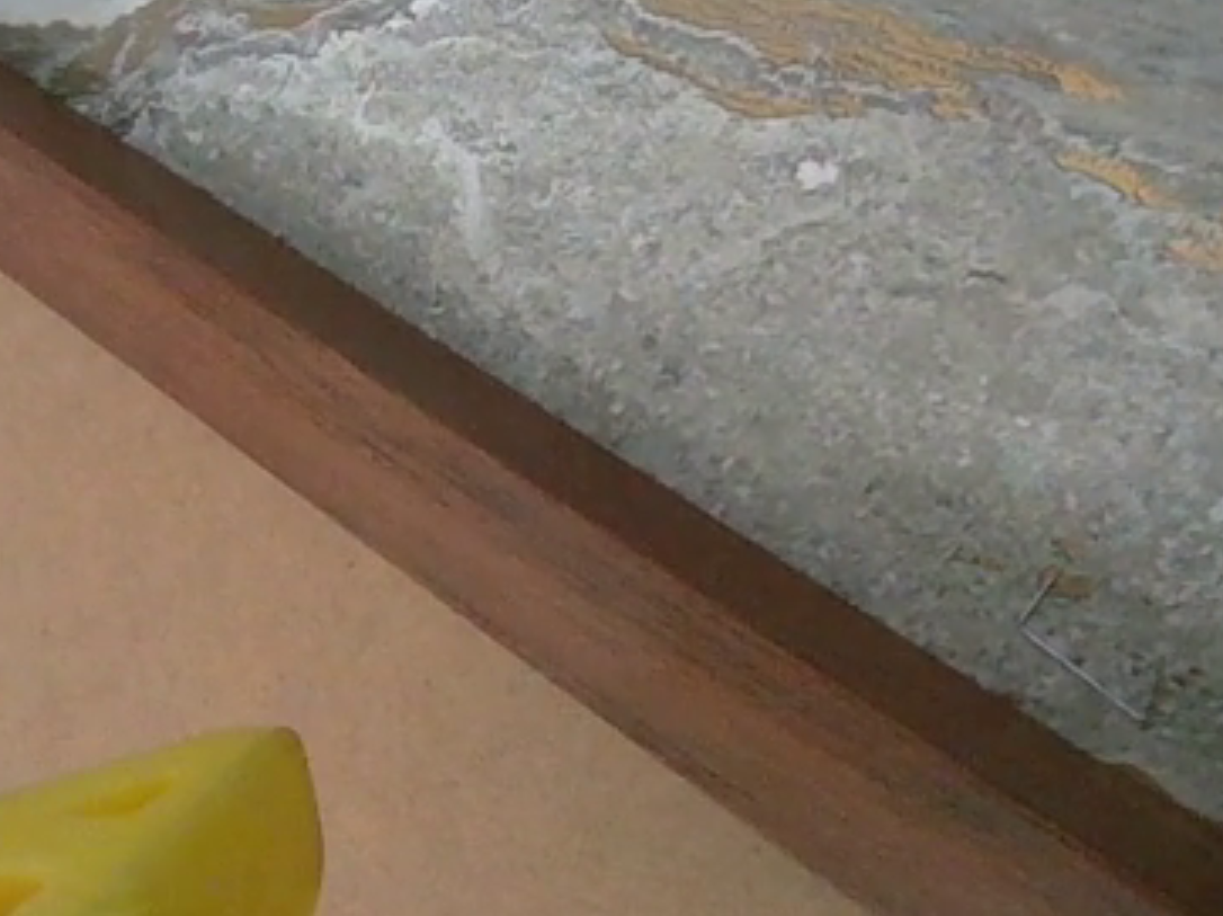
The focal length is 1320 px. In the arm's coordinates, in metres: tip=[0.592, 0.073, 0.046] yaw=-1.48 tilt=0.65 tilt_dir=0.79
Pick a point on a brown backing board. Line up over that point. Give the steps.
Brown backing board: pixel (1035, 863)
Where the gripper would land: (841, 737)
Gap right in the image ≈ 0.014 m
Gap up in the image ≈ -0.007 m
Image right, in the arm's axes = (cos(yaw), sin(yaw)) = (cos(-1.48), sin(-1.48)) = (0.091, -0.996)
Image up, in the arm's axes = (-sin(yaw), cos(yaw)) = (0.996, 0.091)
Move = gap right × image right + gap up × image up = 0.014 × (0.091, -0.996) + (-0.007) × (0.996, 0.091) = (-0.006, -0.015) m
Target = tip + move = (0.592, 0.073) + (-0.006, -0.015) = (0.586, 0.058) m
Distance to move = √((-0.006)² + (-0.015)²) = 0.016 m
Lined up before moving (within 0.02 m)? 0.016 < 0.02, so yes
